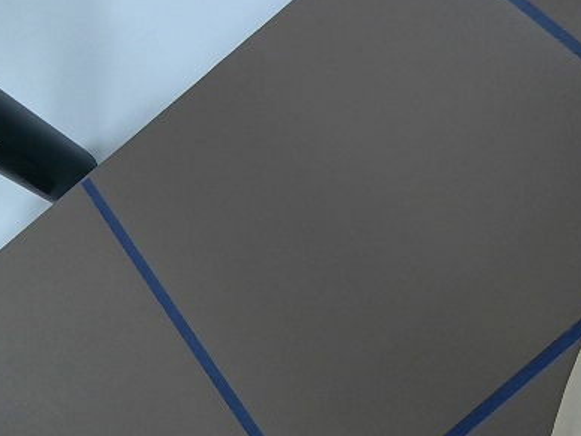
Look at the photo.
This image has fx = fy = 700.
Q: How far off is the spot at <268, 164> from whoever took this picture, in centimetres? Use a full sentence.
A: The distance between the lens and the spot at <268, 164> is 62.7 cm.
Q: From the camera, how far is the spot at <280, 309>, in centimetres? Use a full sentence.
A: The z-distance from the camera to the spot at <280, 309> is 57.6 cm.
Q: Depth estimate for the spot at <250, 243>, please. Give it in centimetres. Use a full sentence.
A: The range from the camera to the spot at <250, 243> is 60.6 cm.
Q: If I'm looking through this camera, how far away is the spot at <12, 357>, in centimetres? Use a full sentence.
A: The range from the camera to the spot at <12, 357> is 64.5 cm.
